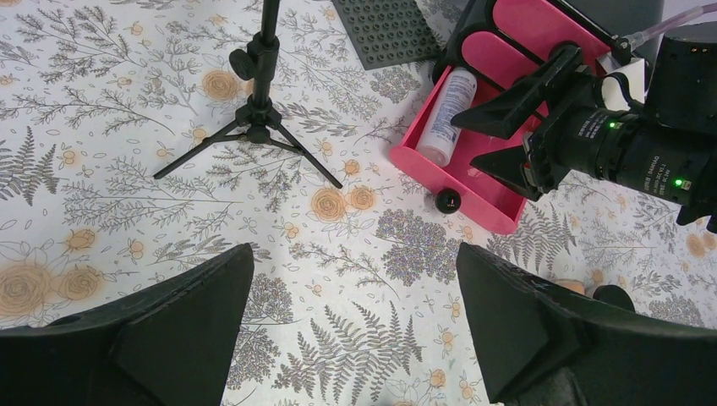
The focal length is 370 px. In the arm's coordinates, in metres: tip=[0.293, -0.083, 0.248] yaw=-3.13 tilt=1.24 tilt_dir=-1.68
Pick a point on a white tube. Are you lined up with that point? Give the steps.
White tube: pixel (439, 137)
Where the gripper would land if it went straight down: (281, 303)
Offset right in the picture ≈ 0.158 m
Offset up in the picture ≈ 0.185 m
Picture right, in the arm's axes = (cos(yaw), sin(yaw)) = (cos(-3.13), sin(-3.13)) = (-1.000, -0.012)
Picture up, in the arm's axes = (-sin(yaw), cos(yaw)) = (0.012, -1.000)
Move = offset right × picture right + offset up × picture up = 0.158 × (-1.000, -0.012) + 0.185 × (0.012, -1.000) = (-0.156, -0.187) m
Goal = tip + move = (0.293, -0.083) + (-0.156, -0.187) = (0.137, -0.270) m
Distance to move = √((-0.156)² + (-0.187)²) = 0.244 m
Lined up (within 0.02 m)? 0.244 ≥ 0.02, so no
